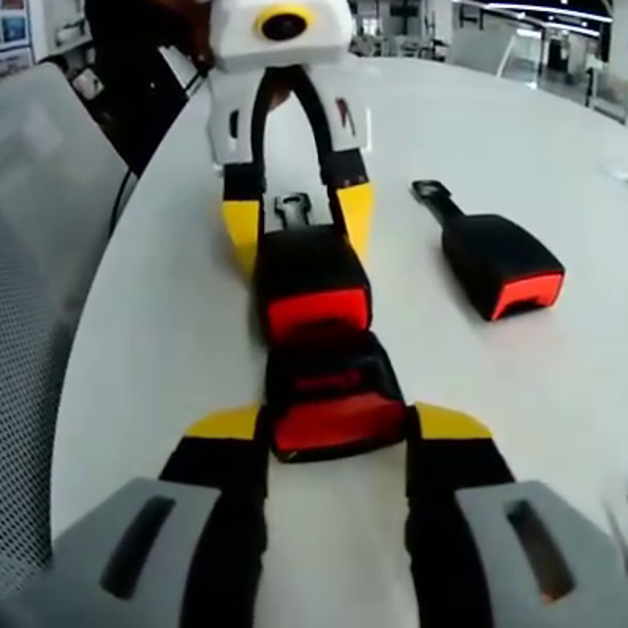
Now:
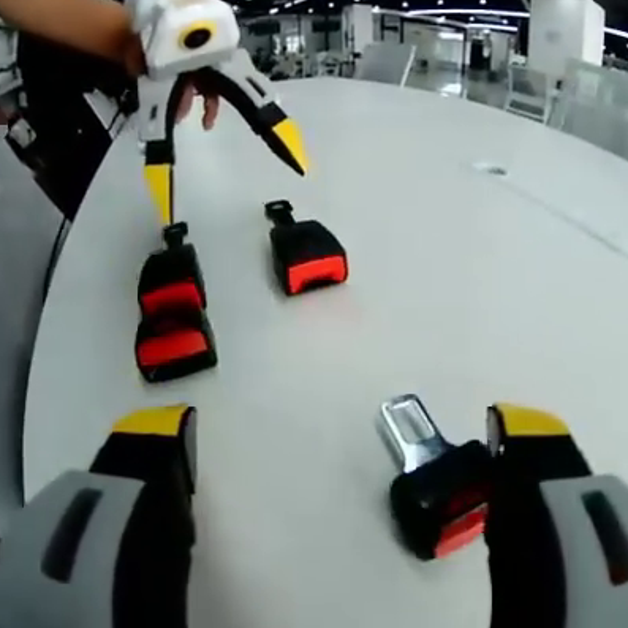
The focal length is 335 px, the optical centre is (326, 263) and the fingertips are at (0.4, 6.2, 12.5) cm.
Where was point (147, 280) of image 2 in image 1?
[272, 278]
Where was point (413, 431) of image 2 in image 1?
out of view
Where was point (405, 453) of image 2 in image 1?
out of view
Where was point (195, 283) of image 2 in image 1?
[363, 293]
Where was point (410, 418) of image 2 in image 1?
out of view
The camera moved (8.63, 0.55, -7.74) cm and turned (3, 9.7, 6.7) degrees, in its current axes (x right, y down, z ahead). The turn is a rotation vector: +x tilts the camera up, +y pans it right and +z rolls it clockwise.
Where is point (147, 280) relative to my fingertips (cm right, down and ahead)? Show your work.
Match in image 1: (272, 278)
Lens distortion: too large to triangulate
Depth by eye ≈ 21.7 cm
Right of the camera ≈ -12.9 cm
Down from the camera ≈ 1.2 cm
Offset = (right, down, depth) - fingertips = (-12.9, 1.2, 21.7) - (0.4, 6.2, 12.5) = (-13.3, -5.0, 9.2) cm
If I closed now, would that point be between the fingertips? no
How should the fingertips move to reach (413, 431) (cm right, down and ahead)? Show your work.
Match in image 1: out of view, so can't triangulate
Depth by eye ≈ 15.0 cm
Right of the camera ≈ 4.4 cm
Down from the camera ≈ 8.5 cm
Offset = (right, down, depth) - fingertips = (4.4, 8.5, 15.0) - (0.4, 6.2, 12.5) = (4.0, 2.3, 2.5) cm
If I closed now, would that point be between the fingertips? no
